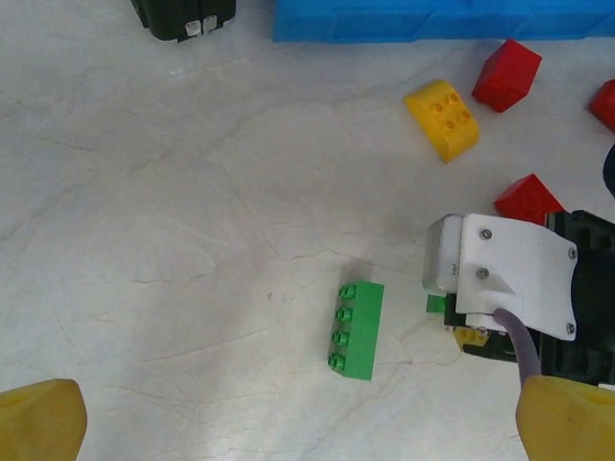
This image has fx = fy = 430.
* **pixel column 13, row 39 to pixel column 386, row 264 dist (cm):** 31.8
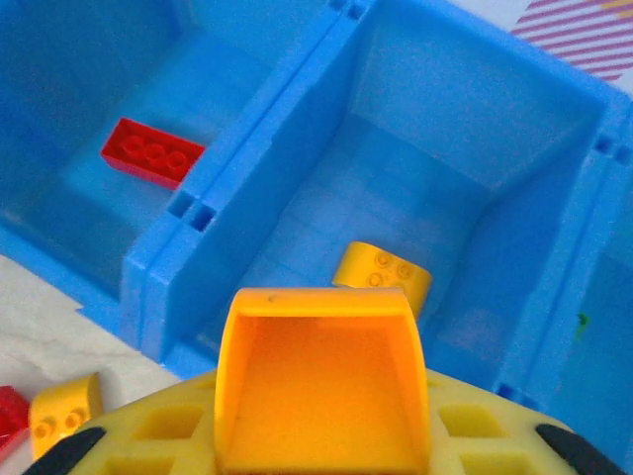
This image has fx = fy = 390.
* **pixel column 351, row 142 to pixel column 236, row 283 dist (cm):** 13.9
